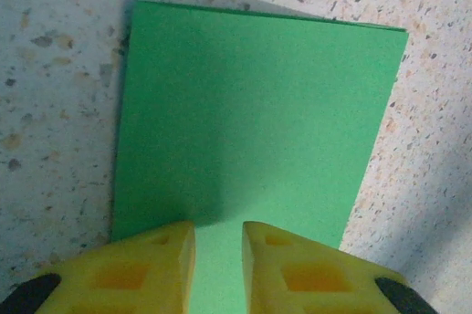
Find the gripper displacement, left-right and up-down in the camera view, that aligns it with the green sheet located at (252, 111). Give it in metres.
0.009 to the right, then 0.033 up
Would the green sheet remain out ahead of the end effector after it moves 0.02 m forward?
no
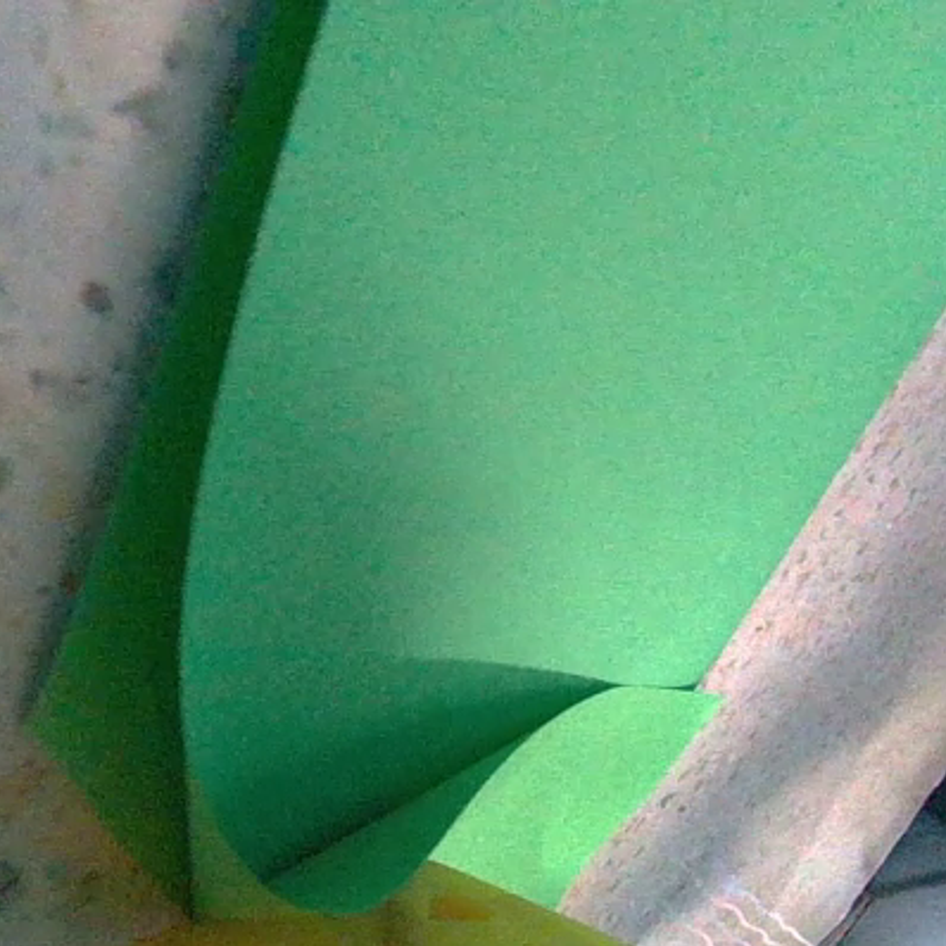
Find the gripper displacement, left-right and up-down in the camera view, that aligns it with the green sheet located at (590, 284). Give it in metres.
0.014 to the right, then 0.061 up
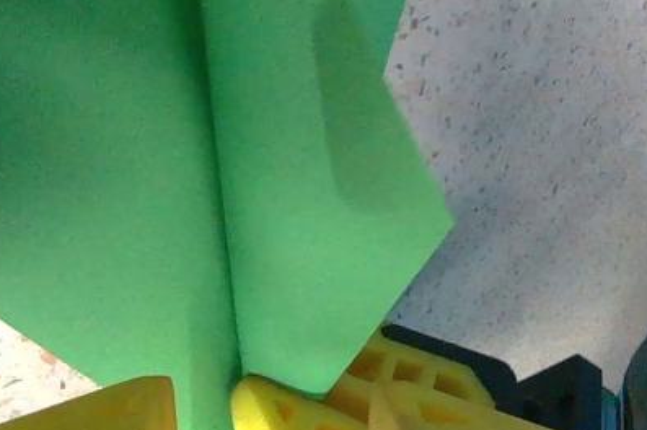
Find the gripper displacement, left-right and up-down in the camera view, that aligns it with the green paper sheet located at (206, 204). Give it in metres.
0.015 to the left, then 0.003 up
